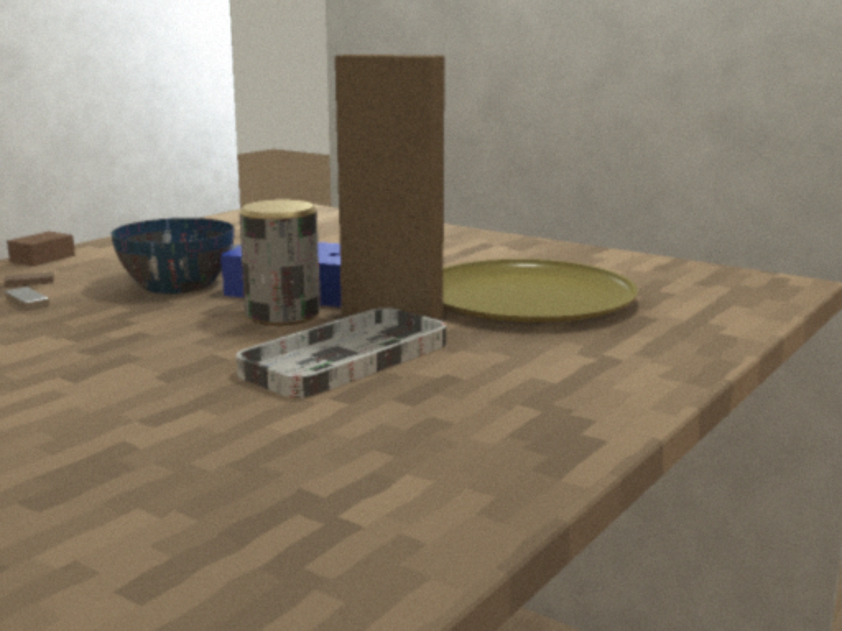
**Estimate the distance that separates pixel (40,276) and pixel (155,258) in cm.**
17

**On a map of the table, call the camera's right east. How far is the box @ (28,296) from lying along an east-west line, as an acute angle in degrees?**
48

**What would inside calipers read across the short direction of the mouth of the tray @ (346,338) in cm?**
8

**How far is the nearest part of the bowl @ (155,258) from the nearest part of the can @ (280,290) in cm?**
7

